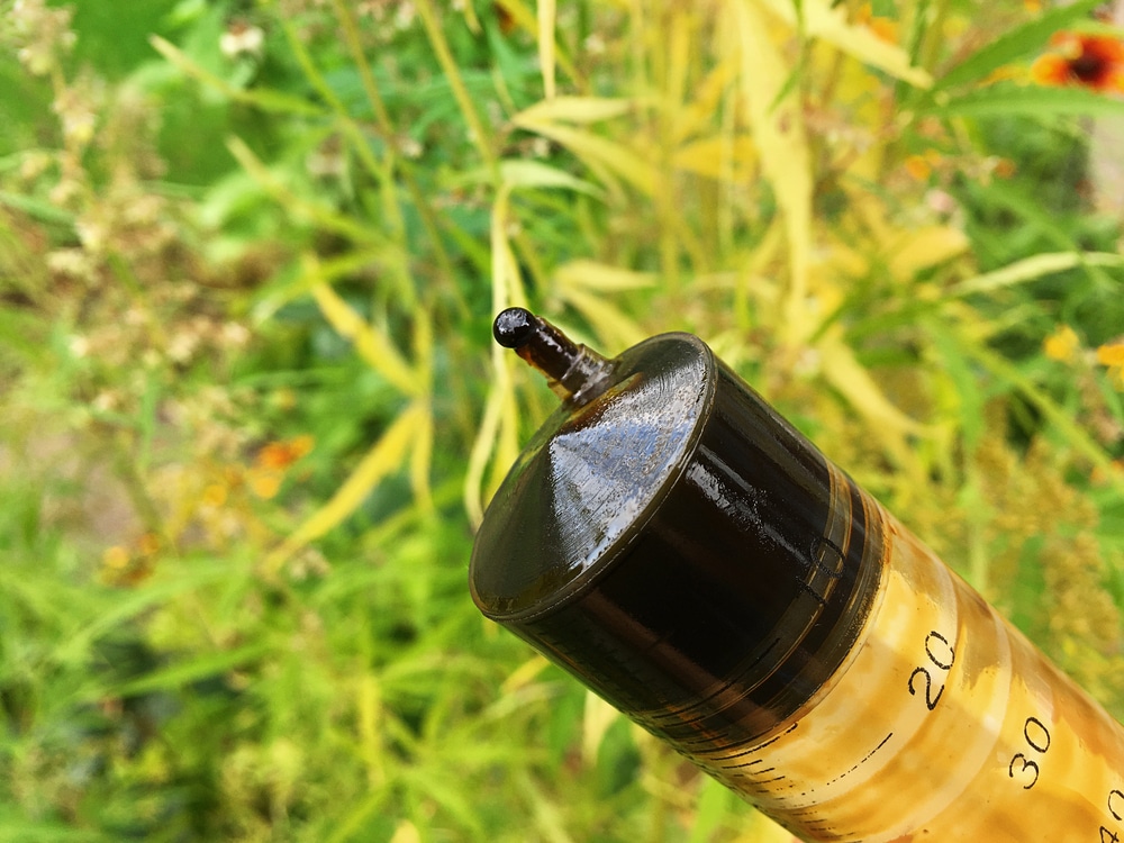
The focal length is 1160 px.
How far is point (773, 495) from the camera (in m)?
0.109
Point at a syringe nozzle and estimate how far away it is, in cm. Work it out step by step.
Position in the image: (552, 353)
Edges: (497, 316), (598, 387)
Apparent span = √((598 - 497)² + (387 - 316)²) = 123 px
Real span ≈ 1.2 cm
Distance from the camera = focal length · real span / apparent span = 1160 · 1.2 / 123 = 11.3 cm
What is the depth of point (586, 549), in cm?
10.5
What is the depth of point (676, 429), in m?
0.106
